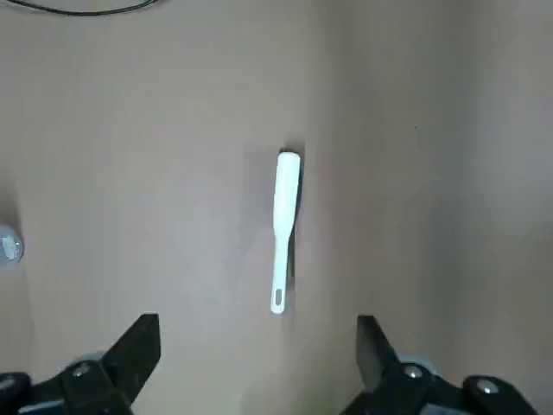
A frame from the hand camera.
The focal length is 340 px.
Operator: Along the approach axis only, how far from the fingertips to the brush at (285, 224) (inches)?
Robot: approx. 16.8 inches
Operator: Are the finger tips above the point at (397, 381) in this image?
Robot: yes
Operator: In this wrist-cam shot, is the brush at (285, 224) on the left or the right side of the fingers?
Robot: right
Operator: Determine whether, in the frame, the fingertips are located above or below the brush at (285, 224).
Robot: below
